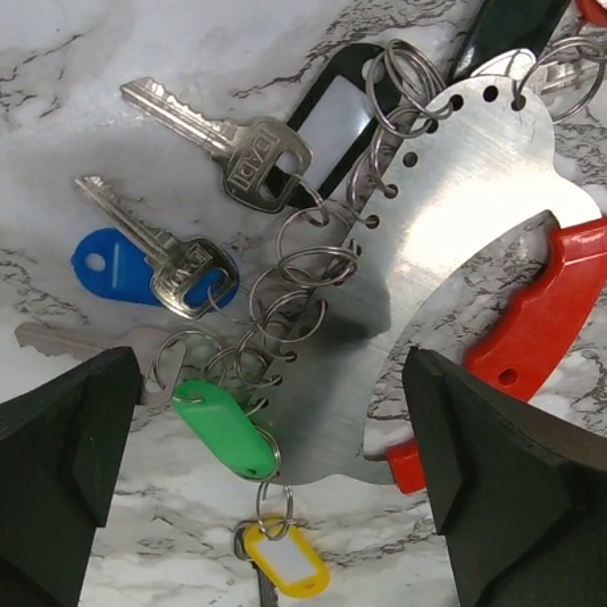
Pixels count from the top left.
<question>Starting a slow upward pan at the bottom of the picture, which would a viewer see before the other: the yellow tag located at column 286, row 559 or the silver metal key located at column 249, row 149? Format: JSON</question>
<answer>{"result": "the yellow tag"}</answer>
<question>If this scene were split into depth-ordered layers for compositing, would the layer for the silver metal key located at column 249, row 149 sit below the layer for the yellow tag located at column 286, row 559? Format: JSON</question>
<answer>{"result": "no"}</answer>
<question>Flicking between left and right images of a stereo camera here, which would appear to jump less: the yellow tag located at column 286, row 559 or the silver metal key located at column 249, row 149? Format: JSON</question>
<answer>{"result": "the yellow tag"}</answer>
